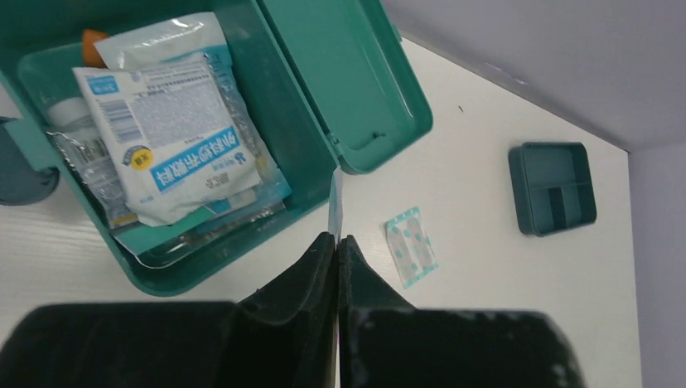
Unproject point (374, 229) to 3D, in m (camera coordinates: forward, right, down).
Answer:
(0.437, 0.038, 0.043)

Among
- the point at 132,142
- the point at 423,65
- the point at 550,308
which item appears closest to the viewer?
the point at 132,142

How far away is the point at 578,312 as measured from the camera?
64.3 centimetres

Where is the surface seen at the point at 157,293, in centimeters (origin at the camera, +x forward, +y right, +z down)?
(26.7, -13.7, 7.4)

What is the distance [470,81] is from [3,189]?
0.564 metres

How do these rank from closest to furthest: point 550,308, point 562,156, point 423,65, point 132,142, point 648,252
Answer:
point 132,142, point 423,65, point 550,308, point 562,156, point 648,252

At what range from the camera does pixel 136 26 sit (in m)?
0.328

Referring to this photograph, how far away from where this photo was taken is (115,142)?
0.234 meters

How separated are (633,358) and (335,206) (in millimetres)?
902

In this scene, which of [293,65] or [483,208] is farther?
[483,208]

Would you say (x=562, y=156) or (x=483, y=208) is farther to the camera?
(x=562, y=156)

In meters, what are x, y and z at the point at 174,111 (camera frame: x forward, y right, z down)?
(0.264, -0.122, -0.060)

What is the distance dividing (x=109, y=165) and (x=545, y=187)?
63.0cm

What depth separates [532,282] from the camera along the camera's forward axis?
58.4cm

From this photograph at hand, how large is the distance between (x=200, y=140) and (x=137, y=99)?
4.9 cm

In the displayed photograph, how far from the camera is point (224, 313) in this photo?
3.5 centimetres

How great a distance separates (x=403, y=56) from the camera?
15.07 inches

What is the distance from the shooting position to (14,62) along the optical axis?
28.1 centimetres

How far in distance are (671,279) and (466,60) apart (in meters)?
0.682

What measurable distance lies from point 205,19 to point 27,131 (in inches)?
6.56

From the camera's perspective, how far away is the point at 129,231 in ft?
0.787

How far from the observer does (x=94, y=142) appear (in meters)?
0.239

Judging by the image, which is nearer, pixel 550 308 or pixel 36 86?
pixel 36 86
